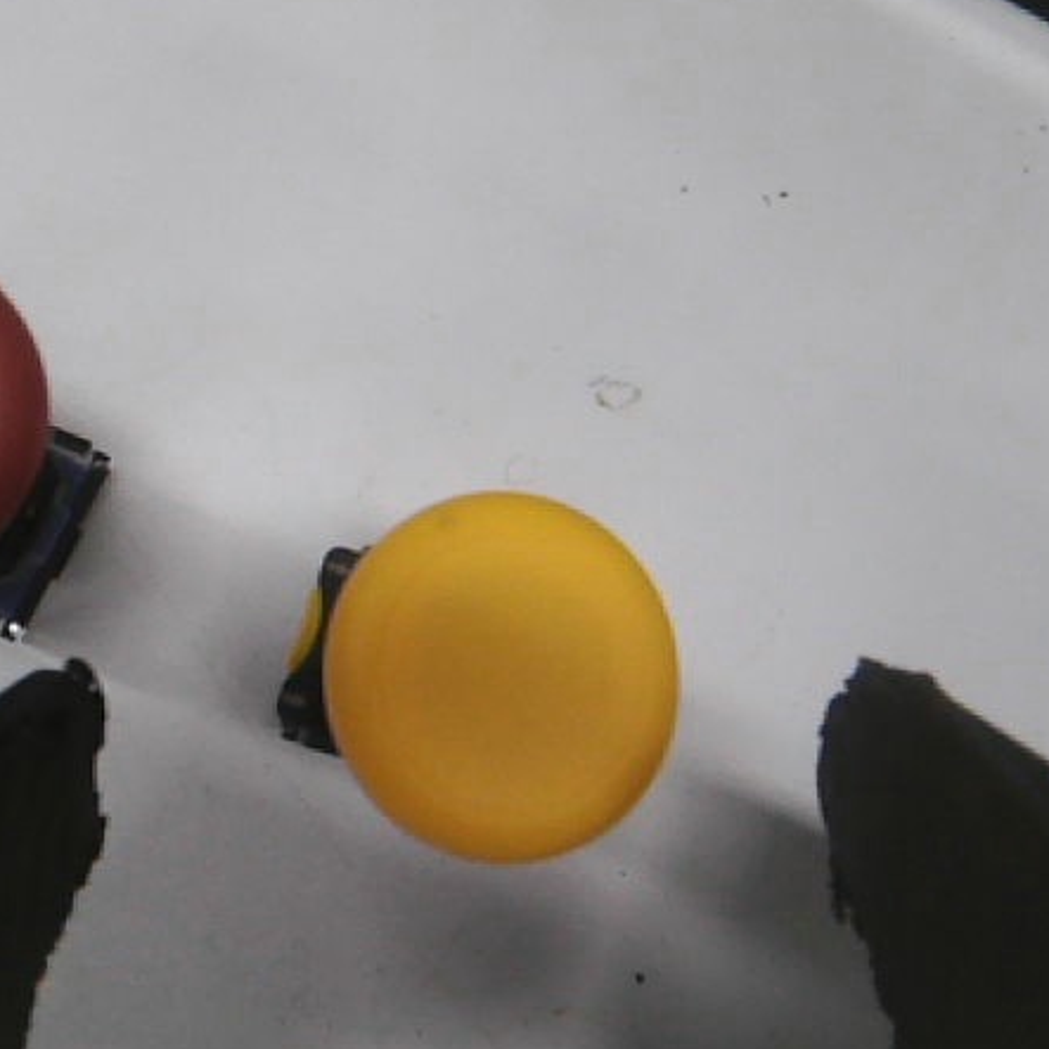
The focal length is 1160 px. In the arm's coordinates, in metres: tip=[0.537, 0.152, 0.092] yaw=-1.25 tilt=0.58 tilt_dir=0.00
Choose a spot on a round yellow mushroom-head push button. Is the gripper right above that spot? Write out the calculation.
Round yellow mushroom-head push button: at (500, 678)
Where the gripper would land: (460, 813)
Gap right in the image ≈ 0.003 m
Gap up in the image ≈ 0.014 m
Image right, in the arm's axes = (cos(yaw), sin(yaw)) = (cos(-1.25), sin(-1.25)) = (0.315, -0.949)
Image up, in the arm's axes = (-sin(yaw), cos(yaw)) = (0.949, 0.315)
Move = gap right × image right + gap up × image up = 0.003 × (0.315, -0.949) + 0.014 × (0.949, 0.315) = (0.014, 0.002) m
New position = tip + move = (0.537, 0.152) + (0.014, 0.002) = (0.551, 0.154) m
Distance to move = √(0.014² + 0.002²) = 0.014 m
Lined up (within 0.02 m)? 0.014 < 0.02, so yes
